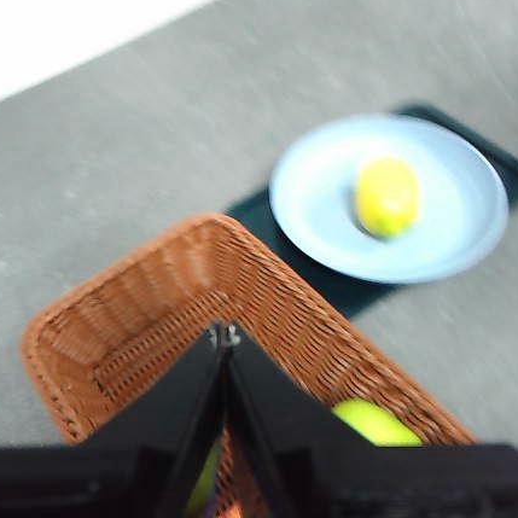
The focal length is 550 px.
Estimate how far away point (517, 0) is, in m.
0.718
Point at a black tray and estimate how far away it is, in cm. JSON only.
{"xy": [350, 294], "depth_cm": 46.5}
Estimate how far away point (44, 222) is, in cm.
56.9
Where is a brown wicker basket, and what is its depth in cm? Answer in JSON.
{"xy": [98, 345], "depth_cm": 44.7}
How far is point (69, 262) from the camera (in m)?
0.531
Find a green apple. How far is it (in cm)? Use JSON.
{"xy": [366, 418], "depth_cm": 32.3}
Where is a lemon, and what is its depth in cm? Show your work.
Position in the image: (388, 185)
Edges: (387, 156), (387, 236)
Apparent size = 236 - 156 = 80 px
Actual size: about 7.1 cm
Depth = focal length * actual size / apparent size = 550 * 7.1 / 80 = 48.8 cm
